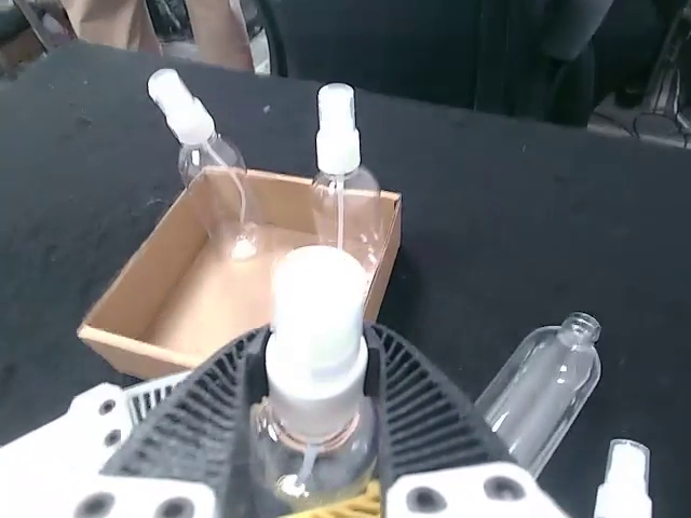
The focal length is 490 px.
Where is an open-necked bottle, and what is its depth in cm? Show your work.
Location: (545, 377)
Endpoints: (508, 360), (581, 409)
Apparent size = √((581 - 508)² + (409 - 360)²) = 88 px
Real size ≈ 4.6 cm
Depth = focal length · real size / apparent size = 490 · 4.6 / 88 = 25.6 cm
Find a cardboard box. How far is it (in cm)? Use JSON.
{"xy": [130, 323], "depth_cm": 30.7}
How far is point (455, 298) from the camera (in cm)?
30.8
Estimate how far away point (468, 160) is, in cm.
37.1
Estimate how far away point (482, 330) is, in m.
0.29
